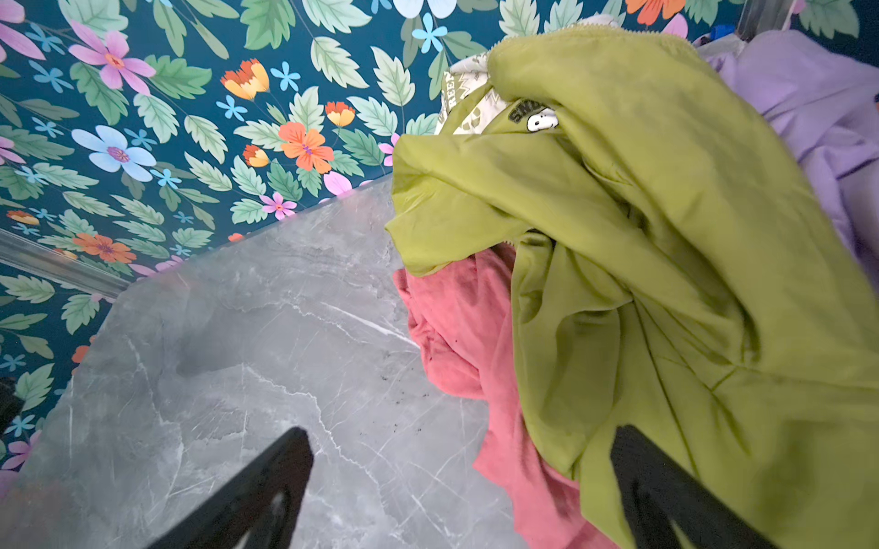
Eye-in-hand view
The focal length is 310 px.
<question>Which side of the image centre has room free of the green cloth at x=697, y=311, right or left?
1. left
2. right</question>
<answer>1</answer>
<question>Mirror this picture across its horizontal midline: is the green cloth at x=697, y=311 now left or right of centre?
1. right
2. left</question>
<answer>1</answer>
